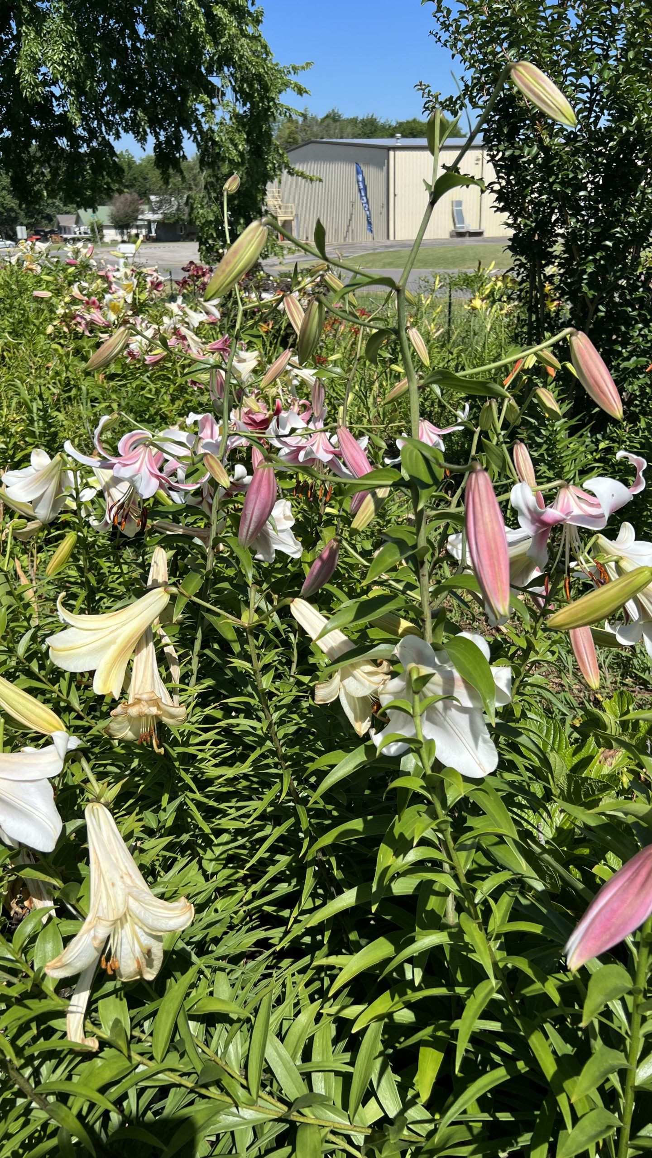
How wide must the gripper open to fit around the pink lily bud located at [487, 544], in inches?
1.0 in
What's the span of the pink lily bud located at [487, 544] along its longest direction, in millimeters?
111 mm
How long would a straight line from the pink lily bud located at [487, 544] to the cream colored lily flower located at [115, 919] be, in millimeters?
377 mm
